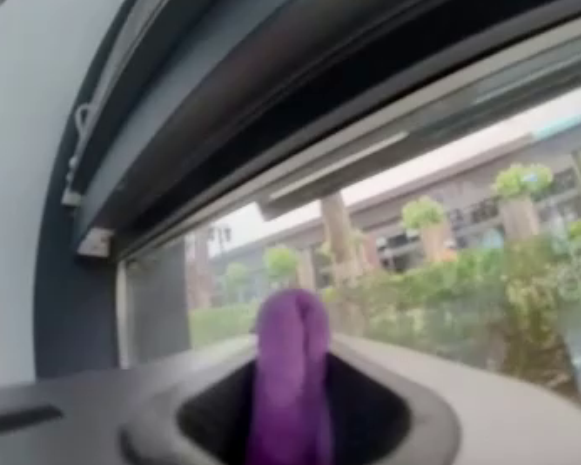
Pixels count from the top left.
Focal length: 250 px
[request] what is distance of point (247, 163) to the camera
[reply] about 13.9 centimeters
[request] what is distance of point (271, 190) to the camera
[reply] about 16.5 centimeters
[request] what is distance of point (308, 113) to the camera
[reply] about 11.3 centimeters
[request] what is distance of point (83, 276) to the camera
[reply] about 28.5 centimeters
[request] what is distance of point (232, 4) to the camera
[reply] about 8.4 centimeters
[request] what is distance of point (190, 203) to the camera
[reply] about 18.0 centimeters
